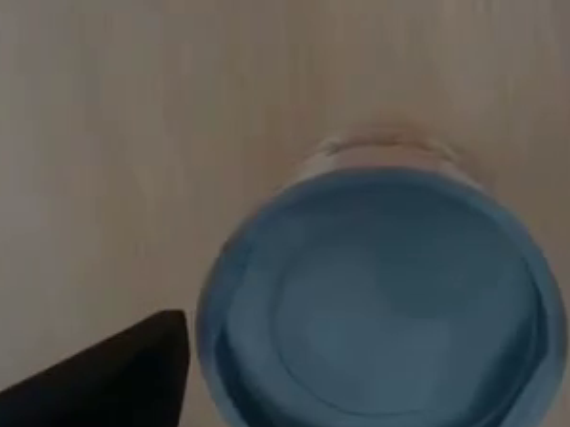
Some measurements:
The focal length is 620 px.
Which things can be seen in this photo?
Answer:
A round container with a blue top, a light brown wood-like surface and a black gripper finger.
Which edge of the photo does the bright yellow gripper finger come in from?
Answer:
The finger is black, not yellow; it comes in at the lower left.
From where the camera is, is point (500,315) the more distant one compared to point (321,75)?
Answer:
Nope
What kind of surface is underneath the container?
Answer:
A light brown, wood-like surface
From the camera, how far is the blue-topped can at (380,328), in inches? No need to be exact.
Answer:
4 inches
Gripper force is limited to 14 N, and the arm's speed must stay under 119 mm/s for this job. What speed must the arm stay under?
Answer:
119 mm/s
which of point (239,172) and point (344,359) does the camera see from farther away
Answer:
Point (239,172)
